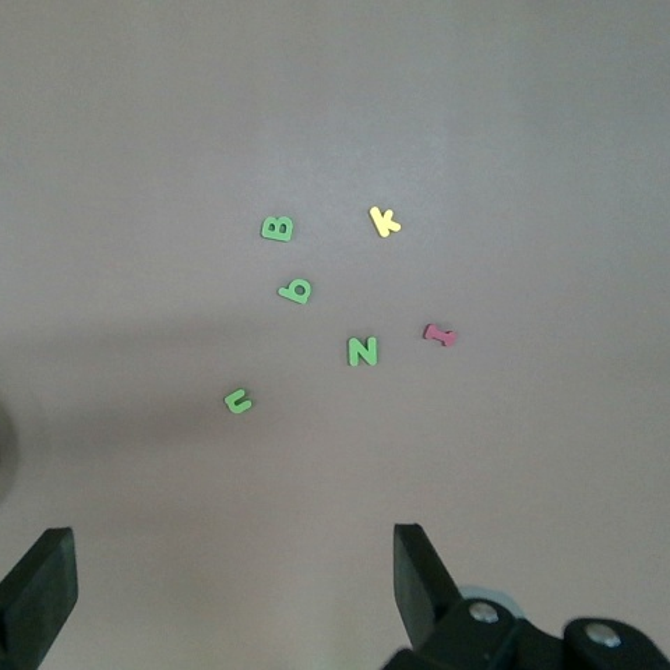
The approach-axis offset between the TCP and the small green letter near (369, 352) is 42.9 centimetres.
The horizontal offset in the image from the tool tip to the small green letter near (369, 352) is 12.2 centimetres to the right.
